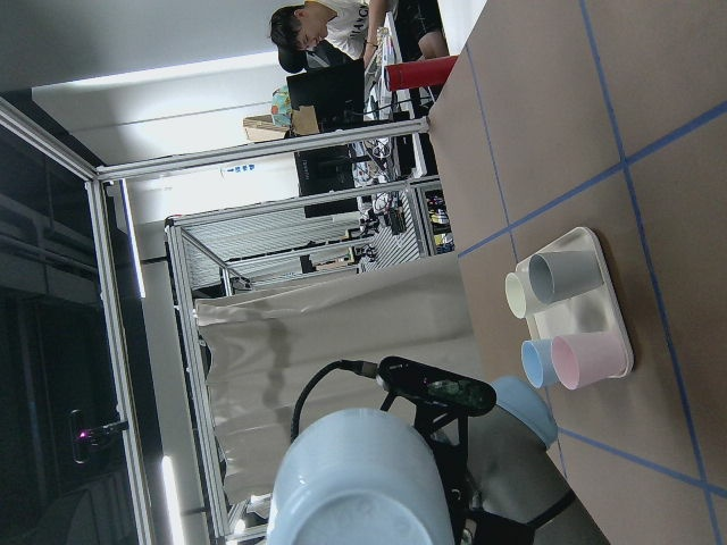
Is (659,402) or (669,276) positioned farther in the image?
(659,402)

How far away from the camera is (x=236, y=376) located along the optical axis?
6.322 ft

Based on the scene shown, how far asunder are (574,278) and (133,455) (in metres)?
1.12

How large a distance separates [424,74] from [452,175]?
0.871 ft

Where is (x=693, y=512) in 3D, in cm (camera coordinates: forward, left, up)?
(64.3, -40.5, -29.8)

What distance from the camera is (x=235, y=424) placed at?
74.43 inches

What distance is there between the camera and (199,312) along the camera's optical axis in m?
1.91

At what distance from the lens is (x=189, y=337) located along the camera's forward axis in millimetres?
1907

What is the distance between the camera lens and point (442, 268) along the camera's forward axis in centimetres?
198.2

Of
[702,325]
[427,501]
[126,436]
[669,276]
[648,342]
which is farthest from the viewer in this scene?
[126,436]

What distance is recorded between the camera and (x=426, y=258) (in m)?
1.98

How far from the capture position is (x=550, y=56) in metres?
0.78

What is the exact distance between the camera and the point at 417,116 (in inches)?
81.95

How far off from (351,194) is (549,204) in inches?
49.88

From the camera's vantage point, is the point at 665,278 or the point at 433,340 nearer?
the point at 665,278

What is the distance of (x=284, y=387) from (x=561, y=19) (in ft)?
5.03

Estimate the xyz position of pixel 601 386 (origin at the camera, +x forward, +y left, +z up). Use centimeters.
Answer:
(80.9, -36.4, -17.8)

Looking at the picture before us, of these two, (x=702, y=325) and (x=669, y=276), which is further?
(x=669, y=276)

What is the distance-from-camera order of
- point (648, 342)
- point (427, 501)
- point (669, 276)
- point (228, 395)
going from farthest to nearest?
point (228, 395), point (648, 342), point (669, 276), point (427, 501)

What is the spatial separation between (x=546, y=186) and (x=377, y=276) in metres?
1.14

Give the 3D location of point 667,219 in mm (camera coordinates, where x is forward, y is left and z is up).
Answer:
(599, -345, 59)

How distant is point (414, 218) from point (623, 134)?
1.44 meters

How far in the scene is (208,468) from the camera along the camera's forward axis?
186.7cm
